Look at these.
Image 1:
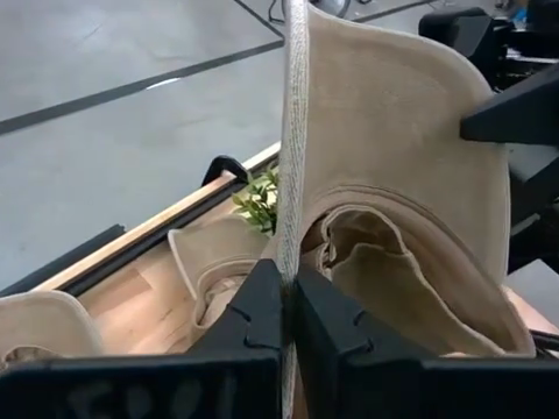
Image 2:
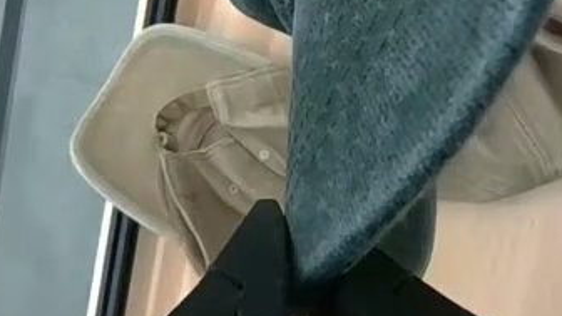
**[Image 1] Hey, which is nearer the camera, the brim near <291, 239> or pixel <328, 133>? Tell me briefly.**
Closer: the brim near <291, 239>

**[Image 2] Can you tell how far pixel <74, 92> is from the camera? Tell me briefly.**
Close to 155.3 centimeters.

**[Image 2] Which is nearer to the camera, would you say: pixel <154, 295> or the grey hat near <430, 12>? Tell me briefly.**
Closer: the grey hat near <430, 12>

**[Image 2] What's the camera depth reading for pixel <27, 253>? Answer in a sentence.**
Its depth is about 163.5 centimeters.

